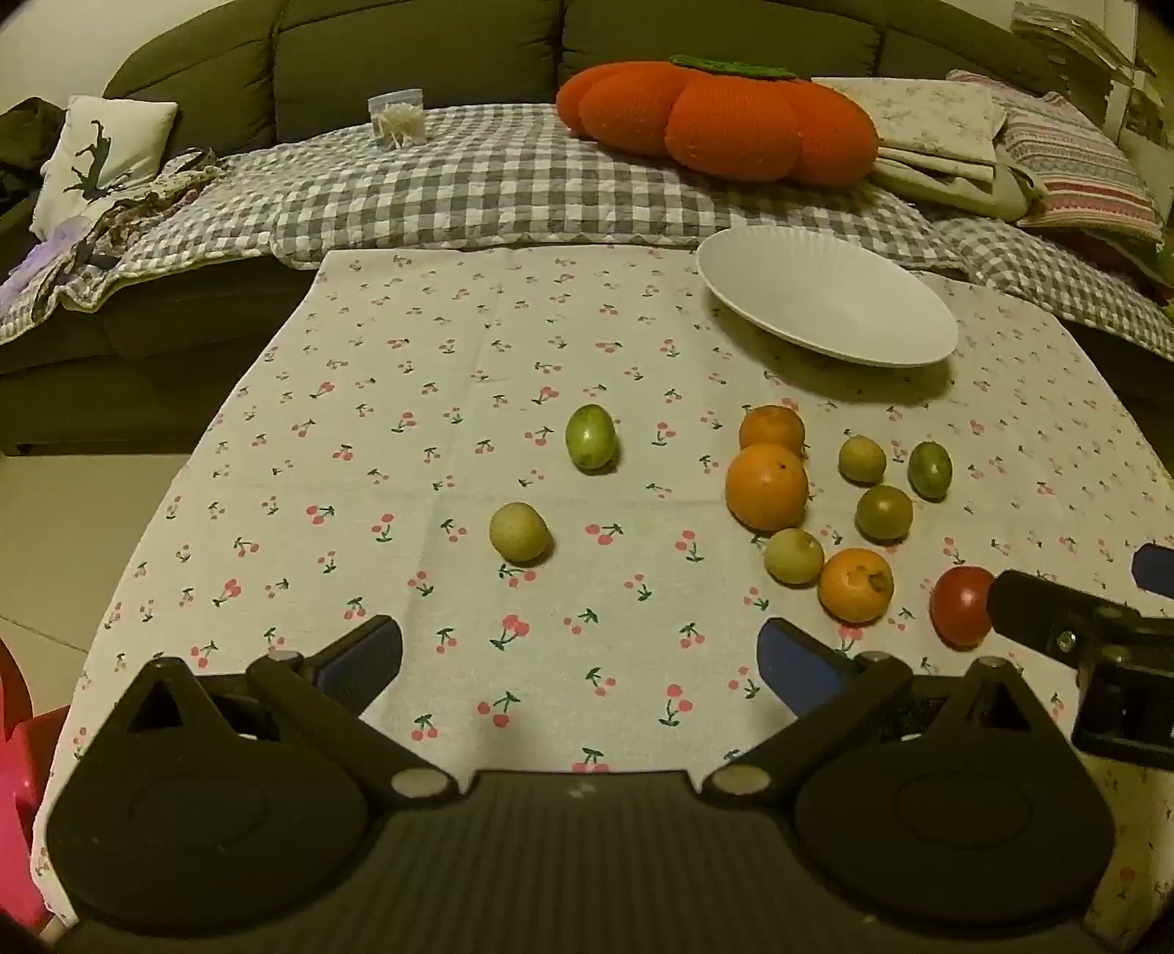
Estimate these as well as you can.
Operator: If a sideways scanning beam hits the pale round fruit located at column 792, row 555 after the oval green fruit located at column 593, row 442, is it travelling toward the right or left?
Robot: Right
Operator: If the pale round fruit located at column 792, row 555's image x-coordinate (increasing rightward) were mistakenly reported using the oval green fruit located at column 593, row 442's, would the value be too large or too small?
Robot: Too small
